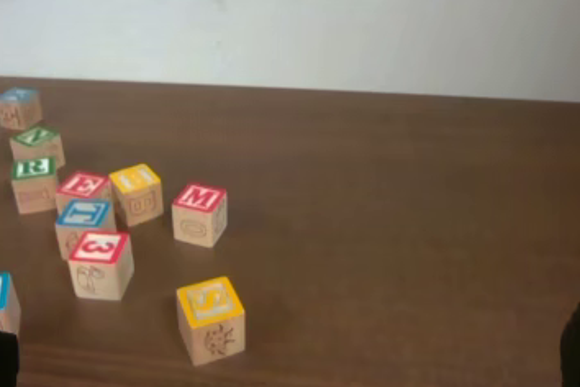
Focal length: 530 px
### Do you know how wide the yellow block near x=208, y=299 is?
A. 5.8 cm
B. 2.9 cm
B

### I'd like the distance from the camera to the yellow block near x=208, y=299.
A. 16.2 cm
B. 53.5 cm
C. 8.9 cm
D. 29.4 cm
D

